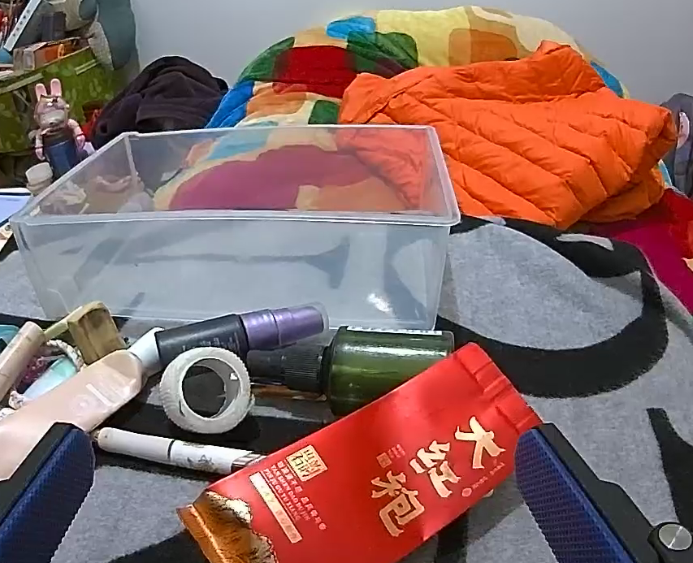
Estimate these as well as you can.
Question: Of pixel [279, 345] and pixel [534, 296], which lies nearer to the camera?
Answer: pixel [279, 345]

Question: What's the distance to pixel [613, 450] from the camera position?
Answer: around 20.3 cm

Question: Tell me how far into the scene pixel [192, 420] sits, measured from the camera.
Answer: around 19.5 cm

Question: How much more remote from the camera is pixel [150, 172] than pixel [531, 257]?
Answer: around 7.7 cm

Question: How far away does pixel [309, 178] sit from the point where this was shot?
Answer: around 39.0 cm

